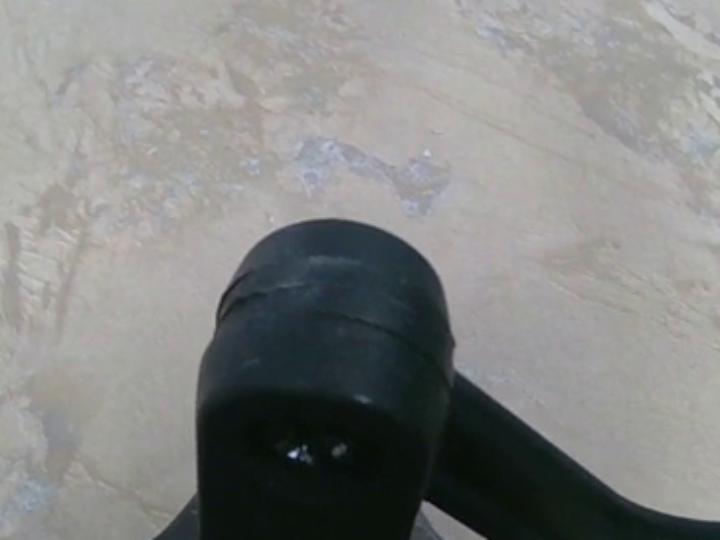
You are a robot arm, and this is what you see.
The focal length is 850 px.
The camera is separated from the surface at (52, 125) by 29.6 cm.
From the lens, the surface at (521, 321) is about 27.5 cm away.
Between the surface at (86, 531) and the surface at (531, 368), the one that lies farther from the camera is the surface at (531, 368).
